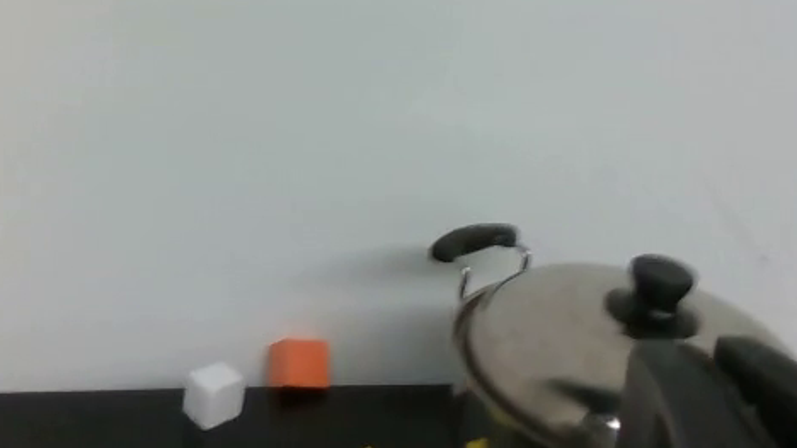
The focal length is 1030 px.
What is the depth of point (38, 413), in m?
0.74
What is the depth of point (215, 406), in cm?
74.0
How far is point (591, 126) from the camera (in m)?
0.79
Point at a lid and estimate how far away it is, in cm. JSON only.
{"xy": [547, 338], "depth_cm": 62.1}
